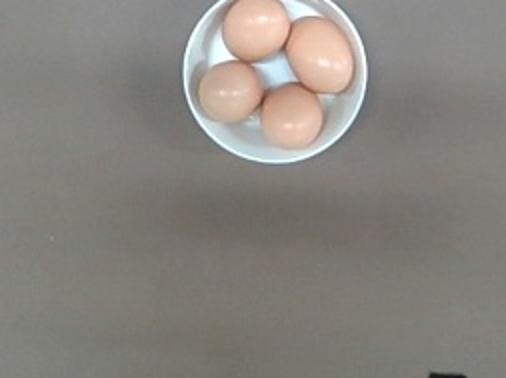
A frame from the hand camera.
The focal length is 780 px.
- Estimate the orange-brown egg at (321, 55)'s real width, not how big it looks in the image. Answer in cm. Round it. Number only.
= 4
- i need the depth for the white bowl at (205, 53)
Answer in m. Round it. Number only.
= 0.52
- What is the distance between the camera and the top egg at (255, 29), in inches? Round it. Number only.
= 20
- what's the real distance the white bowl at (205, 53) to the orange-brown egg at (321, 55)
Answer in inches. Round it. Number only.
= 3
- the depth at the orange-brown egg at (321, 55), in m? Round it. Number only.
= 0.50
